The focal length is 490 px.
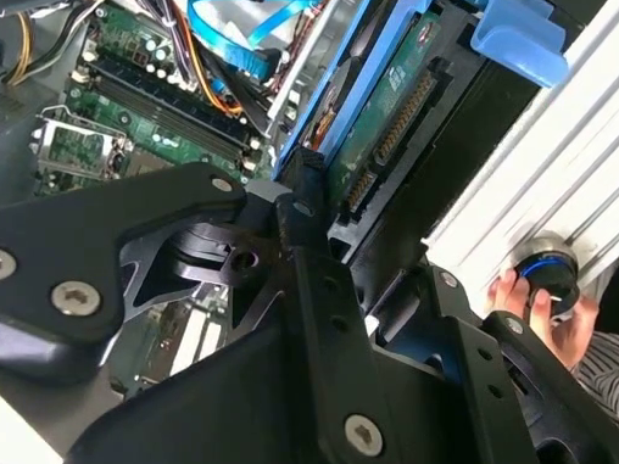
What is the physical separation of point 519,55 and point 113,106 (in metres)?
0.38

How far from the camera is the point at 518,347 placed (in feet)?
0.36

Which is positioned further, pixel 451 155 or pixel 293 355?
pixel 451 155

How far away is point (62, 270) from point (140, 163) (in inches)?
15.14

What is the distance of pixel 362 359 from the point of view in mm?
76

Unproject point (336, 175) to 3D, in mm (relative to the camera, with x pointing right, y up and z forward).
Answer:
(8, 16, 138)

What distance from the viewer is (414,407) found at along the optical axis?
81 millimetres

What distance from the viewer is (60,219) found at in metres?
0.08

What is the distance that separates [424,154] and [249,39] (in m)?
0.24

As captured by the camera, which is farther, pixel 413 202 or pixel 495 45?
pixel 413 202

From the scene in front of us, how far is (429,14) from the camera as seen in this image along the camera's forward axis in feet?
0.38

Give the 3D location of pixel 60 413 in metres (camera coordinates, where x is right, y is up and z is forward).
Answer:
(-0.032, -0.024, 0.063)

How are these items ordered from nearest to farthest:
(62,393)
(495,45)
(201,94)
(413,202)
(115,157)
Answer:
1. (62,393)
2. (495,45)
3. (413,202)
4. (201,94)
5. (115,157)

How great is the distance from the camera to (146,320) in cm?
47.6

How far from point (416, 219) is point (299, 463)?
7.6cm

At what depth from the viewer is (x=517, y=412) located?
81 mm

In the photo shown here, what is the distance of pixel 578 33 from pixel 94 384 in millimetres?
238

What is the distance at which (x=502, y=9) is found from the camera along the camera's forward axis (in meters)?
0.10

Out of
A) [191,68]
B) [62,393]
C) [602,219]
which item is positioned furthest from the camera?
[602,219]

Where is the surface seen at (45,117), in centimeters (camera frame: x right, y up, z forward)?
(-21.1, 9.2, 38.5)

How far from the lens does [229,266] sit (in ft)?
0.36

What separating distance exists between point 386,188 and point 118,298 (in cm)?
7.4

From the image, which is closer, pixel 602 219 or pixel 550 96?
pixel 550 96
